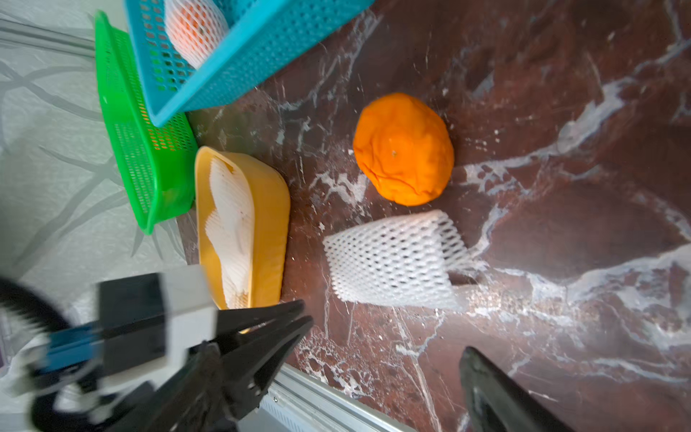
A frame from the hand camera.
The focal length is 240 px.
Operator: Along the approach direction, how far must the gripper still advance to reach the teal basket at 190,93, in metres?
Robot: 0.194 metres ahead.
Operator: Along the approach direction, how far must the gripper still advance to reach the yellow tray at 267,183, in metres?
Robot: 0.216 metres ahead.
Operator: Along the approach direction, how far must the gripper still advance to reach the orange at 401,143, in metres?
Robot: 0.106 metres ahead.
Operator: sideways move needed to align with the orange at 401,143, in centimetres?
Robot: Looks like 4.2 centimetres right.
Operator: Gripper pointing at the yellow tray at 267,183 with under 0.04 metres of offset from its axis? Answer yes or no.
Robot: No
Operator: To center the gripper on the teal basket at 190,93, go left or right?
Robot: Looks like left.
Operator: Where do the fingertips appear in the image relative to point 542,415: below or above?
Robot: The fingertips appear above point 542,415 in the image.
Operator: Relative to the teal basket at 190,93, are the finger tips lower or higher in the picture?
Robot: The finger tips are lower in the picture.
